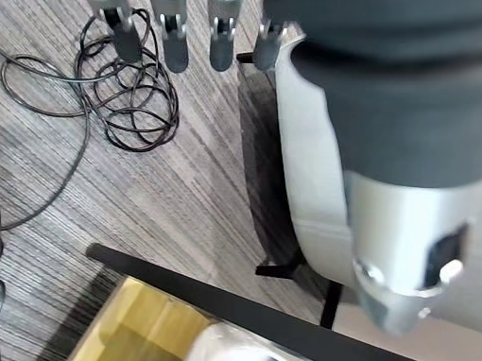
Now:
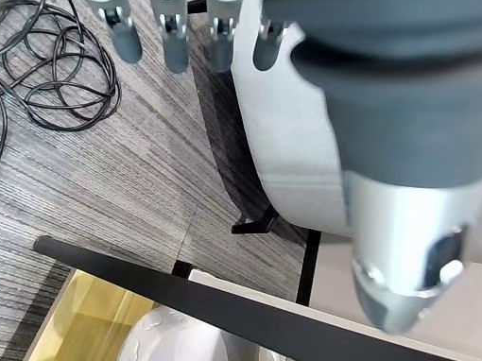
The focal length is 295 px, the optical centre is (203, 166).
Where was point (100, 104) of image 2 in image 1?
[161, 131]
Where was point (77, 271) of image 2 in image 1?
[127, 278]
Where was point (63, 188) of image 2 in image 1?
[119, 202]
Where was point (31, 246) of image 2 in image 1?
[84, 251]
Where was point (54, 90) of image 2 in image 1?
[128, 114]
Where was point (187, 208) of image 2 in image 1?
[218, 240]
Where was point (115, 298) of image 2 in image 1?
[155, 313]
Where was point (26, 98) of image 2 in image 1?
[106, 118]
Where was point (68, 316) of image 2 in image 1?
[112, 323]
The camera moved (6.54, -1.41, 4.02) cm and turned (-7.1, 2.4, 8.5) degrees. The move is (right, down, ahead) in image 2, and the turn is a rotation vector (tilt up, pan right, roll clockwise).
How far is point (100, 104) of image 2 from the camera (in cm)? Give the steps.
Same point in image 1: (161, 131)
Lens distortion: small
With the camera's turn undone = (161, 131) rotated by (7.1, -2.4, -8.5) degrees = (140, 101)
Disparity in x = 140 - 100 = 40 px
Pixels from centre = 140 - 203 = -63 px
Depth = (focal length × move right - pixels from centre × move ahead) / disparity = (295 × 6.54 - (-63) × 4.02) / 40 = (1929.3 - (-253.26)) / 40 = 2182.56 / 40 = 54.6 cm
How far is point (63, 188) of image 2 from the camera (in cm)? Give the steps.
Same point in image 1: (119, 202)
Lens distortion: small
With the camera's turn undone = (119, 202) rotated by (7.1, -2.4, -8.5) degrees = (110, 179)
Disparity in x = 110 - 63 = 47 px
Pixels from centre = 110 - 203 = -93 px
Depth = (focal length × move right - pixels from centre × move ahead) / disparity = (295 × 6.54 - (-93) × 4.02) / 47 = (1929.3 - (-373.86)) / 47 = 2303.16 / 47 = 49.0 cm
